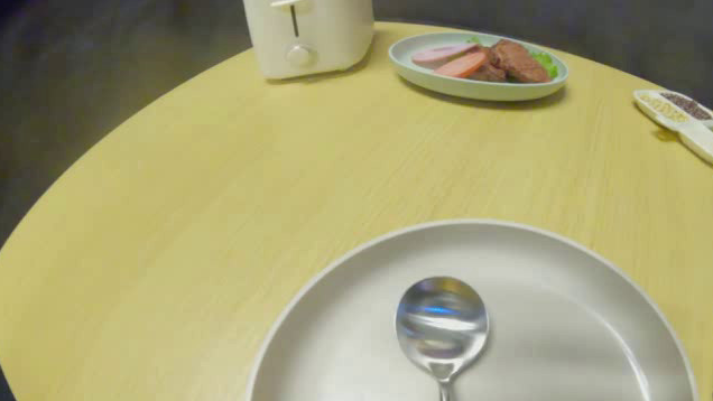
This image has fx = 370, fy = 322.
Find a round wooden table. Give the pixel, then the depth in cm. column 174, row 210, 29.7 cm
Tell me the distance from the viewpoint to the point at column 493, row 347. about 15.7 cm
Where along the depth axis is the large white plate at column 579, row 344, counting from the camera? about 14.7 cm
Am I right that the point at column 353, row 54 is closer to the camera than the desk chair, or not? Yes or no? no desk chair visible
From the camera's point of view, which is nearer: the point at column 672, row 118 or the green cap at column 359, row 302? not in frame
Give the pixel coordinates of the small divided dish. column 695, row 126
Where in the image do you see a shiny metal spoon, and how far from the camera (in cm)? column 443, row 329, 15.7 cm
